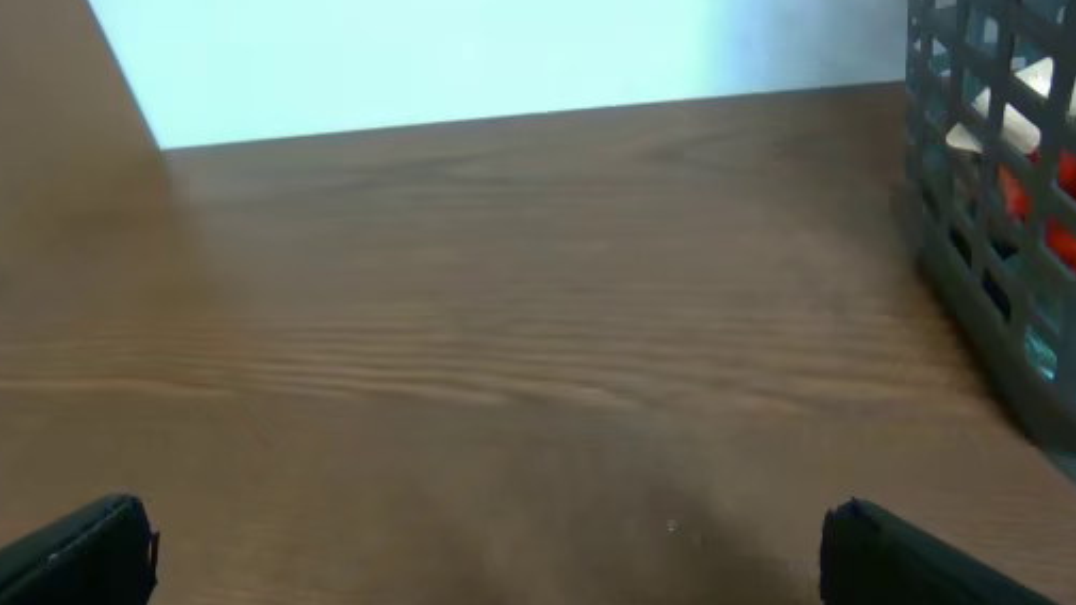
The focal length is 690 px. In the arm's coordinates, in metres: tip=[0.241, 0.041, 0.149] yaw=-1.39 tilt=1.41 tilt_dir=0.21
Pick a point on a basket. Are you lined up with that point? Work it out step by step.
Basket: at (1040, 254)
Where the gripper would land if lowered straight down: below the picture
Offset right in the picture ~ 0.175 m
Offset up in the picture ~ 0.136 m
Picture right, in the arm's axes = (cos(yaw), sin(yaw)) = (cos(-1.39), sin(-1.39)) = (0.180, -0.984)
Picture up, in the arm's axes = (-sin(yaw), cos(yaw)) = (0.984, 0.180)
Move = offset right * picture right + offset up * picture up = 0.175 * (0.180, -0.984) + 0.136 * (0.984, 0.180) = (0.165, -0.148) m
Target = tip + move = (0.241, 0.041) + (0.165, -0.148) = (0.406, -0.107) m
Distance to move = sqrt(0.165**2 + (-0.148)**2) = 0.222 m
Lined up (within 0.02 m)? 0.222 >= 0.02, so no
